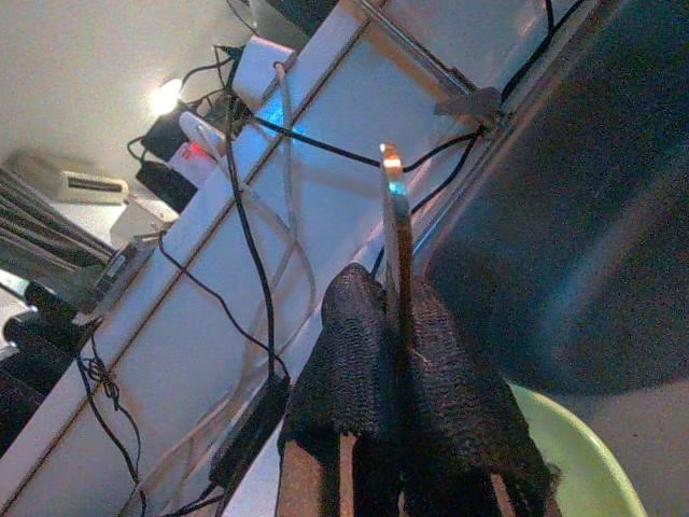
1. Please tell me the depth of the spot at column 494, row 200 as seen from the camera.
462 millimeters
2. In terms of distance from the camera, does the spot at column 192, row 431 exceed the spot at column 502, row 276? Return a boolean.
true
3. What is the depth value of the spot at column 179, row 317?
529 millimeters
